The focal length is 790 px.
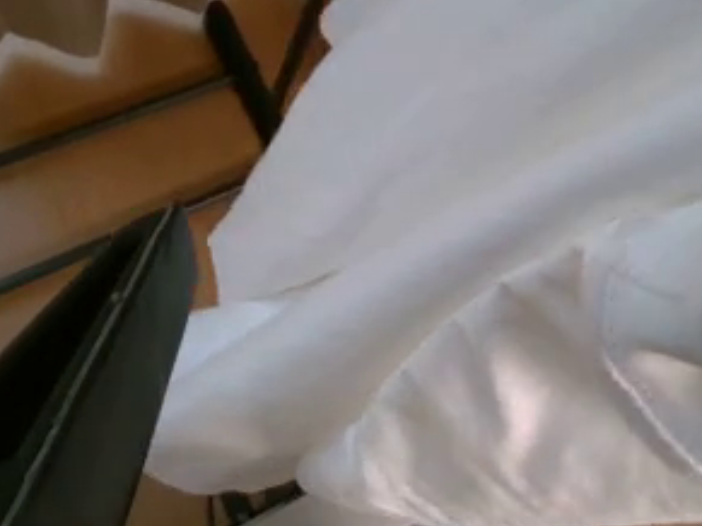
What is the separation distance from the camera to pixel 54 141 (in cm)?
119.5

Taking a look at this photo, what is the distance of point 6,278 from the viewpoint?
113.7cm

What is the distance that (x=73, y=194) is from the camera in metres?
1.193

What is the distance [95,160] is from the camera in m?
1.213

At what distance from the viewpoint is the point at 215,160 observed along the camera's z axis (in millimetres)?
1265

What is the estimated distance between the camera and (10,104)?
3.916 ft

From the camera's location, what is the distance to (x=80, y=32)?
1179 mm

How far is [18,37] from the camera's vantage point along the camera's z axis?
3.981 feet
